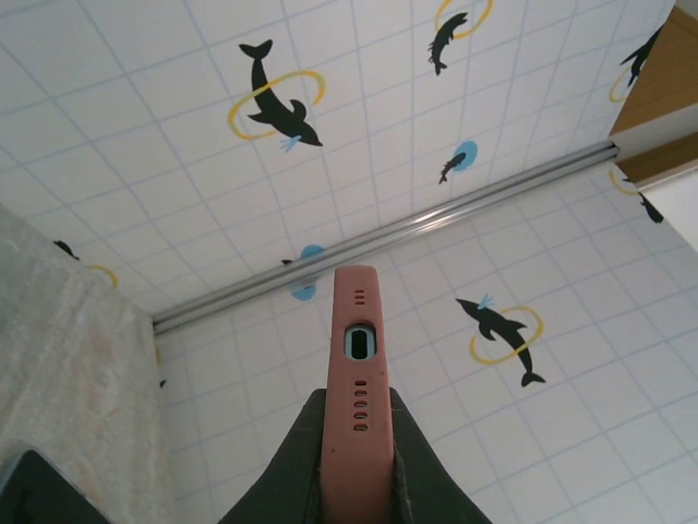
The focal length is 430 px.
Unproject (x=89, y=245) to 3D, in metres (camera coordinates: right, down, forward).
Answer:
(-0.364, -0.027, 0.598)

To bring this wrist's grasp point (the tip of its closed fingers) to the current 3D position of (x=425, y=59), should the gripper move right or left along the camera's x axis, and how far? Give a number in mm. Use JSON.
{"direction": "right", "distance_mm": 100}

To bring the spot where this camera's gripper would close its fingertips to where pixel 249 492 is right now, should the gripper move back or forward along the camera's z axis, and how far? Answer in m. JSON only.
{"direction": "back", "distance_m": 0.039}

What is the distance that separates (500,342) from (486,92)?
398 millimetres

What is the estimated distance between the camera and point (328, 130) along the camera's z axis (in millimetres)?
589

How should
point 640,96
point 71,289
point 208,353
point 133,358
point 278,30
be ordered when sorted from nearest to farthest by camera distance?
point 278,30, point 71,289, point 133,358, point 208,353, point 640,96

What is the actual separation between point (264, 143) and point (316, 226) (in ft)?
0.696

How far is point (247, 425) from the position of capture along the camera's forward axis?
2.295 ft

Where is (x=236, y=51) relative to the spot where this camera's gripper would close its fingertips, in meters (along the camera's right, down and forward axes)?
(-0.122, -0.261, 0.362)

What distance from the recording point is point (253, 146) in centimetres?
56.7

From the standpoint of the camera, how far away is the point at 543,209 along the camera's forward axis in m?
0.829

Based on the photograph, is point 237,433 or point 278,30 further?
point 237,433

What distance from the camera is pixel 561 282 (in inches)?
29.61

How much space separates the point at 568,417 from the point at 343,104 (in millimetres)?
567

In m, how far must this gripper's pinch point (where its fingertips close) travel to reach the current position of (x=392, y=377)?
0.636

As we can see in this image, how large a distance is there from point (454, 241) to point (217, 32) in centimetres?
54.7

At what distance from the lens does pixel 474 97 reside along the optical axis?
2.085ft

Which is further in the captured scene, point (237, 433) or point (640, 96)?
point (640, 96)

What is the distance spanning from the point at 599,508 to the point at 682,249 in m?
0.471

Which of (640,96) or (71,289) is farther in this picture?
(640,96)

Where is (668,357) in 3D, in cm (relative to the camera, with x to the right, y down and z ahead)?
(50.7, 14.8, 66.9)

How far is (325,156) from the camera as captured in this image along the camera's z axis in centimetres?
62.6

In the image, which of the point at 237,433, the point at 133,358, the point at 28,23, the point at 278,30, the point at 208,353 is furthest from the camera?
the point at 208,353

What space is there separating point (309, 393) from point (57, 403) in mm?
369

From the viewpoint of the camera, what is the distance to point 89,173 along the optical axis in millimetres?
510

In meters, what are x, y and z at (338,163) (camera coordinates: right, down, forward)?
(-0.014, -0.152, 0.645)

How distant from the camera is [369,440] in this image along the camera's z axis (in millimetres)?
64
